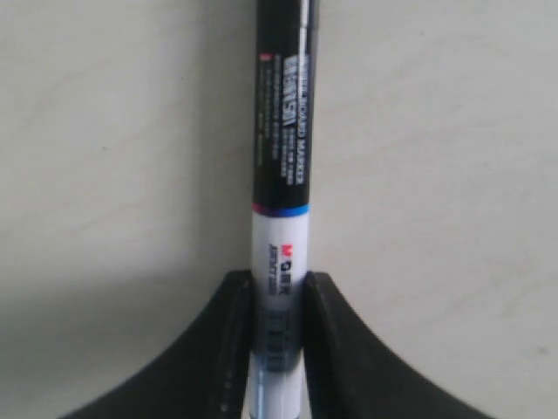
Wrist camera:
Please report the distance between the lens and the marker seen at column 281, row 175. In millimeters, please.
roughly 98 mm
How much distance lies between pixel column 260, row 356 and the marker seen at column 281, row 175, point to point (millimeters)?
roughly 47 mm
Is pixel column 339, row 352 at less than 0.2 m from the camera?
yes
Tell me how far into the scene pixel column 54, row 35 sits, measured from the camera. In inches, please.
roughly 4.3 in
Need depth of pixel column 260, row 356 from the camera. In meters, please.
roughly 0.109 m
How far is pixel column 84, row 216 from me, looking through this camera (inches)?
roughly 4.9 in
